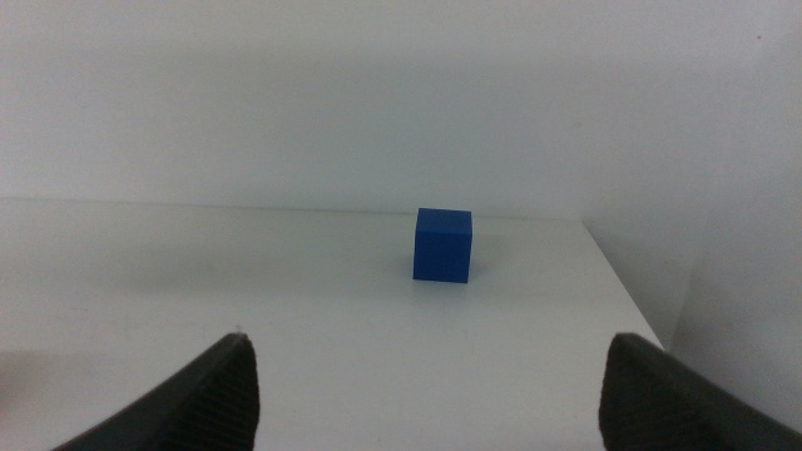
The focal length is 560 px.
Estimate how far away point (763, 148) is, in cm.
56.2
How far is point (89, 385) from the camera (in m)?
0.378
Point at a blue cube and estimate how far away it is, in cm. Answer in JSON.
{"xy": [441, 244], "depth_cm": 49.8}
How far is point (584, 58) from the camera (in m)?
0.579
